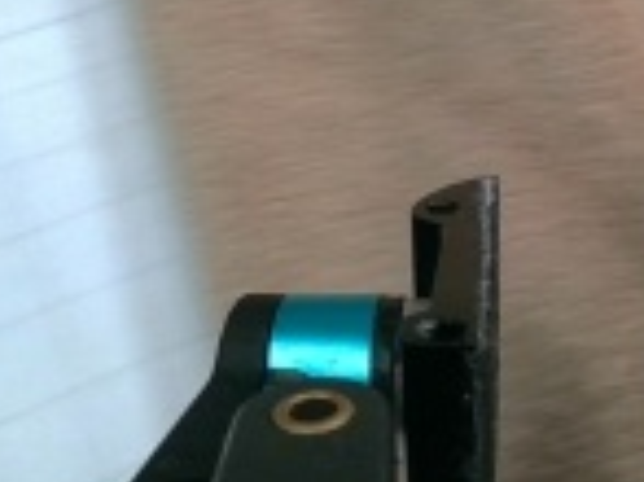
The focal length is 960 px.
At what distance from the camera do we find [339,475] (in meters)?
0.07

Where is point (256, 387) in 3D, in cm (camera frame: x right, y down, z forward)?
(-0.5, 1.2, 8.2)

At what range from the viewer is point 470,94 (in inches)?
8.64

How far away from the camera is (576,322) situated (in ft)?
0.60

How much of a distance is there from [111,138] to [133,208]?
20 millimetres

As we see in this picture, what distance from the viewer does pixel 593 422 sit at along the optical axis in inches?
6.77

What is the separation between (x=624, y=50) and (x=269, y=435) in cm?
18.3

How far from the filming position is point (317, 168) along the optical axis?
0.21 meters

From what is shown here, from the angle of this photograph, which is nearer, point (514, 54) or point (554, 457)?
point (554, 457)

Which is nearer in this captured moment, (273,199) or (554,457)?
(554,457)

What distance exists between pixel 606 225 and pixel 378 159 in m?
0.05

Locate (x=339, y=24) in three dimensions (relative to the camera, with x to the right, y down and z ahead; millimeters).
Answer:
(5, -53, 235)

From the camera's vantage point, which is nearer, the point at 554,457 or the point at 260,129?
the point at 554,457

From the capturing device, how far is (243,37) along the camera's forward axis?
0.770 ft

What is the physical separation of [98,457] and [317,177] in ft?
0.23

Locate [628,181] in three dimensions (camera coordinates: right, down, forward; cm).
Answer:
(6.8, -1.3, 20.2)

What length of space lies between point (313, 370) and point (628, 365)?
0.373 feet

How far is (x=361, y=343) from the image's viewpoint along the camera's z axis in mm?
82

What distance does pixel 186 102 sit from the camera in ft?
0.73

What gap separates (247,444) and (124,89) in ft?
0.56

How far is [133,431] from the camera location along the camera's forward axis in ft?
0.59
